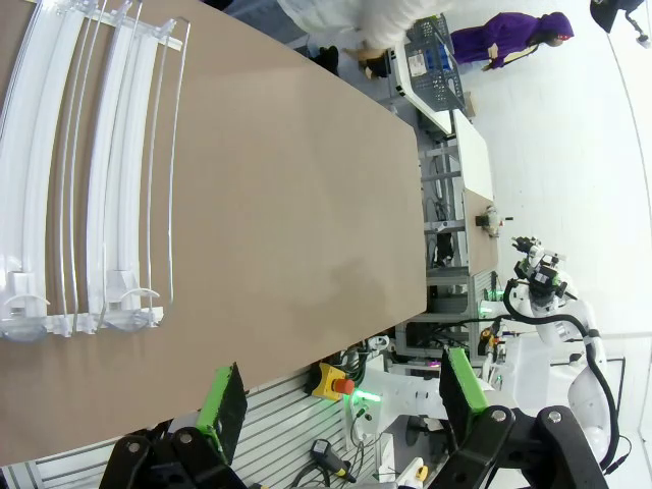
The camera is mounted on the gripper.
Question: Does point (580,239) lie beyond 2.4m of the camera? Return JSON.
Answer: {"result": true}

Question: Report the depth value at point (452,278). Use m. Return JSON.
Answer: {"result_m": 2.370}

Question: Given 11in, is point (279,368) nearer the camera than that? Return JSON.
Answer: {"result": false}

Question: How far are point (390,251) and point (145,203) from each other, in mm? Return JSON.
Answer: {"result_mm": 658}

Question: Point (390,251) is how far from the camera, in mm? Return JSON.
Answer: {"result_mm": 939}

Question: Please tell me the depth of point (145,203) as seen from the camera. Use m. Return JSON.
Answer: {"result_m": 0.407}

